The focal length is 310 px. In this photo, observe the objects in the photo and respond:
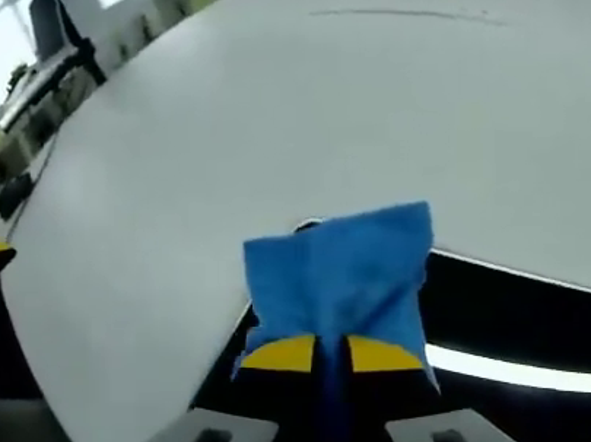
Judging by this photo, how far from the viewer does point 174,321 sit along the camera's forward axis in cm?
17.0

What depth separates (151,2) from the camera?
3.466 meters

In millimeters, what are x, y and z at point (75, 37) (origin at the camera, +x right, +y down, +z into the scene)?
(-625, -486, 570)

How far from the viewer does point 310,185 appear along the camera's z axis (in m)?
0.199

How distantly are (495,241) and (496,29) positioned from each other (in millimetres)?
308

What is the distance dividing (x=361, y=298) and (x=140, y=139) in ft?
1.014

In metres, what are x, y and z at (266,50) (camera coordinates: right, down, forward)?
(-0.041, -0.221, 0.355)

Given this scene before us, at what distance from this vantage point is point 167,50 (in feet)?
1.713

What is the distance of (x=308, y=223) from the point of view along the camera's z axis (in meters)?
0.180

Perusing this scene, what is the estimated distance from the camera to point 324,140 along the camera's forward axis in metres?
0.220

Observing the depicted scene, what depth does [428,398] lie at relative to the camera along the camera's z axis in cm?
6.9

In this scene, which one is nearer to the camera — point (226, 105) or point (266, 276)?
point (266, 276)

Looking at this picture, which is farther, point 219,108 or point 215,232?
point 219,108

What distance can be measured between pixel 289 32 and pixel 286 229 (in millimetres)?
330

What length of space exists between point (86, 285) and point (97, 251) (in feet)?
0.106

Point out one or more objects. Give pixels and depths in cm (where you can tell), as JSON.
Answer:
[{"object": "dark mirror", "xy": [533, 331]}, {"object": "blue cloth", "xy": [336, 270], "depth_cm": 11.6}, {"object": "white worktop", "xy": [416, 92], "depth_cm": 22.5}]

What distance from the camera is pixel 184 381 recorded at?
0.481 feet
